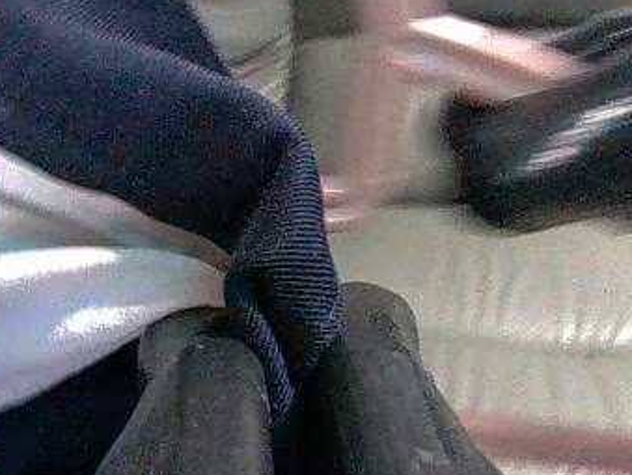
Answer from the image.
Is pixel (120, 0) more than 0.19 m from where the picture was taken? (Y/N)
N
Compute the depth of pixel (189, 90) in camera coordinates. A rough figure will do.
It's about 0.08 m away.
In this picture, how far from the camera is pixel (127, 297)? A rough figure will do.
It's about 0.08 m away.
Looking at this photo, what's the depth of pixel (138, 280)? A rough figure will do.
0.08 m from the camera.
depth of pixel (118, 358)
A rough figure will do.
I'd say 0.09 m.
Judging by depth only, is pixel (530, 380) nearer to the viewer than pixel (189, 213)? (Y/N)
N
